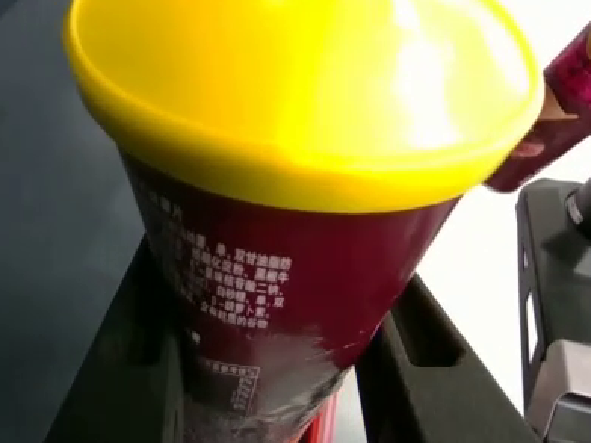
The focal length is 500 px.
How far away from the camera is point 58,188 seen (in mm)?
288

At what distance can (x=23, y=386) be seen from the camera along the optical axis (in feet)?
0.70

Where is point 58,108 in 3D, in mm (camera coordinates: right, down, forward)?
(-168, -80, 330)

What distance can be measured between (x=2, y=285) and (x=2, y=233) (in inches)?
1.34

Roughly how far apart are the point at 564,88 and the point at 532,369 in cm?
24.0

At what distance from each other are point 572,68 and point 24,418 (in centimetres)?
41.7

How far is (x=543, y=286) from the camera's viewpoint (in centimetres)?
50.6

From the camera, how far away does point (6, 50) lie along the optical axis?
0.35 meters

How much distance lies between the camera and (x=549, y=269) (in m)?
0.52

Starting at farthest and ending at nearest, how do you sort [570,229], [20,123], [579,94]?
[570,229] → [579,94] → [20,123]

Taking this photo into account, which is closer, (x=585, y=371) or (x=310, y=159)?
(x=310, y=159)

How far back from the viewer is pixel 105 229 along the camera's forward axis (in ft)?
0.91

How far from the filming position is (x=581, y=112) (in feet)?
1.32

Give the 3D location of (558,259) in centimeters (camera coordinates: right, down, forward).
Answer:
(25.5, 3.8, 52.6)

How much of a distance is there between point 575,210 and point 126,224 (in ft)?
1.49

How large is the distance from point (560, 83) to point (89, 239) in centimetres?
35.4

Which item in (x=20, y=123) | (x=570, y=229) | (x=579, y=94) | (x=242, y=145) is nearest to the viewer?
(x=242, y=145)

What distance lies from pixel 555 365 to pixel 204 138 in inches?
18.75

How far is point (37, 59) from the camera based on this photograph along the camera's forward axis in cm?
35.6

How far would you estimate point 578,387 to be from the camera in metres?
0.43

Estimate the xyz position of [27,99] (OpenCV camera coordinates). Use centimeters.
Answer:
(-19.0, -8.7, 32.8)

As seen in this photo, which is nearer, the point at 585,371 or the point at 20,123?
the point at 20,123
